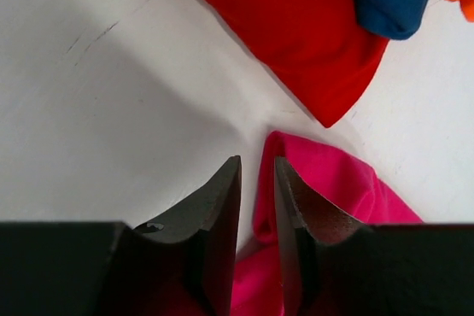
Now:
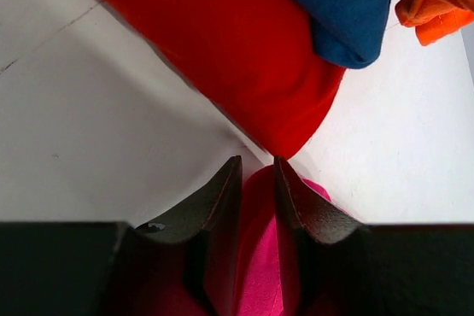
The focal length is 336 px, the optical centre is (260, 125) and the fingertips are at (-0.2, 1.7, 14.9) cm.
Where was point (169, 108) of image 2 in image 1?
[229, 69]
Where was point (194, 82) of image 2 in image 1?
[249, 46]
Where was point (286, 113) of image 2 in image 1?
[330, 78]
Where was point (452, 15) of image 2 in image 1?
out of view
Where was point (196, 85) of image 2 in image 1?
[252, 49]
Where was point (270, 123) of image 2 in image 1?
[314, 88]
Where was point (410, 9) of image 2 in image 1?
out of view
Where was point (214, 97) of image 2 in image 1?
[266, 60]
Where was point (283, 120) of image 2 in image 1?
[326, 85]
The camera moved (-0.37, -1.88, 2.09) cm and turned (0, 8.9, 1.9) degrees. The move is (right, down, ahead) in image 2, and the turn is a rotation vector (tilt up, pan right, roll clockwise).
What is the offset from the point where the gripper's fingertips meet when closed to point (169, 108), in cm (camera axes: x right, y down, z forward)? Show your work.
In image 1: (229, 69)
Lens distortion: small
Without the rotation = (229, 69) rotated by (0, -8.9, -1.9) degrees = (173, 69)
Shift in y = 69 - 108 = -39 px
Pixels from centre = 69 - 125 = -56 px
Depth = (focal length * move down - pixels from centre * move ahead) / shift = (336 * (-1.88) - (-56) * 2.09) / (-39) = (-631.68 - (-117.04)) / (-39) = -514.64 / (-39) = 13.2 cm
Right of the camera = (x - centre x) * depth / focal length = (169 - 260) * 13.2 / 336 = -3.6 cm
Down from the camera = (y - centre y) * depth / focal length = (108 - 125) * 13.2 / 336 = -0.7 cm
From the fingertips = (right, down, depth) - fingertips = (-3.6, -0.7, 13.2) - (-0.2, 1.7, 14.9) = (-3.4, -2.4, -1.7) cm
Would the fingertips close on that exact spot? no
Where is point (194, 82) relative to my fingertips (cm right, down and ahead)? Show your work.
In image 1: (249, 46)
Lens distortion: small
Without the rotation = (249, 46) rotated by (0, -8.9, -1.9) degrees = (193, 46)
Shift in y = 46 - 82 = -36 px
Pixels from centre = 46 - 125 = -79 px
Depth = (focal length * move down - pixels from centre * move ahead) / shift = (336 * (-1.88) - (-79) * 2.09) / (-36) = (-631.68 - (-165.11)) / (-36) = -466.57 / (-36) = 13.0 cm
Right of the camera = (x - centre x) * depth / focal length = (194 - 260) * 13.0 / 336 = -2.6 cm
Down from the camera = (y - centre y) * depth / focal length = (82 - 125) * 13.0 / 336 = -1.7 cm
From the fingertips = (right, down, depth) - fingertips = (-2.6, -1.7, 13.0) - (-0.2, 1.7, 14.9) = (-2.4, -3.4, -1.9) cm
Would the fingertips close on that exact spot? no
